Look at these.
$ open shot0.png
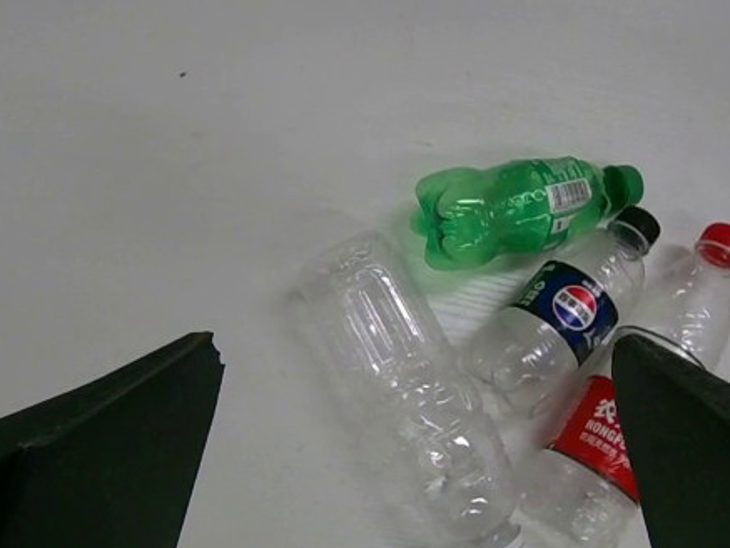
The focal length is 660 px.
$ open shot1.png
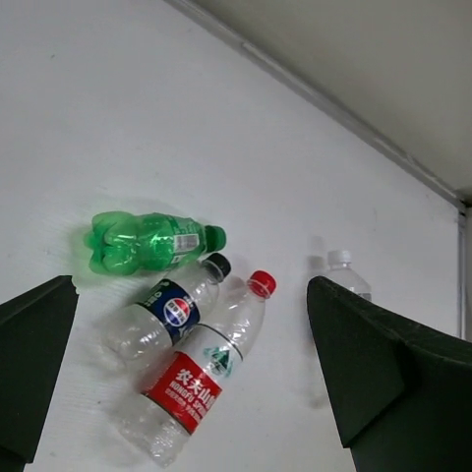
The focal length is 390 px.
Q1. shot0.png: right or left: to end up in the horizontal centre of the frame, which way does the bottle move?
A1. left

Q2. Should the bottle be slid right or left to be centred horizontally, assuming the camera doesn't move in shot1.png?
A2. right

